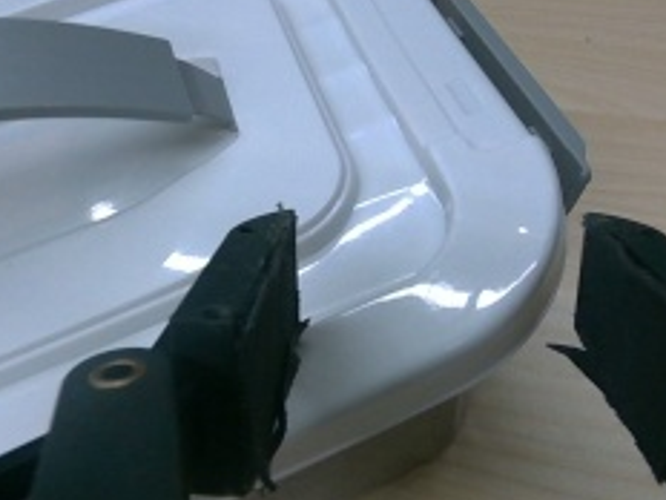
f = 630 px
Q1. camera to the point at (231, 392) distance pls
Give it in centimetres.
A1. 7.3

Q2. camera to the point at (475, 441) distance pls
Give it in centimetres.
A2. 21.7

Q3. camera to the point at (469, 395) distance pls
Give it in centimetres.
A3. 22.5

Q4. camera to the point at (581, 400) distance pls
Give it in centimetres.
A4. 21.4

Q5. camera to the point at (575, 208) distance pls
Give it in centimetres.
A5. 26.5

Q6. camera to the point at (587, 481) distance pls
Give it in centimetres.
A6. 20.1

